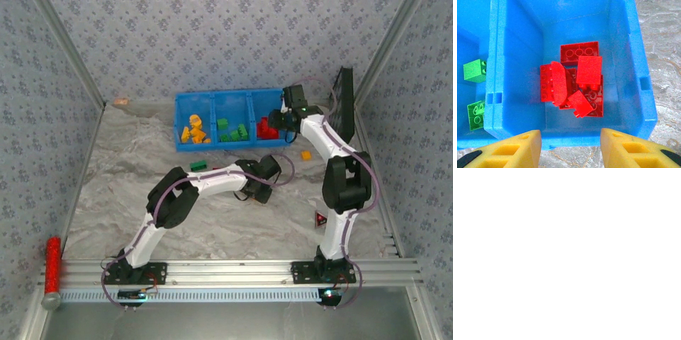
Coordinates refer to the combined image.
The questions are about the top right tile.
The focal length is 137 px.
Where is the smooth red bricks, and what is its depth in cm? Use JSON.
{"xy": [588, 70], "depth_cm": 18.1}
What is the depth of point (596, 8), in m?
0.24
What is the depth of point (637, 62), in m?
0.12
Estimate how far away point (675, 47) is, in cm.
21.8
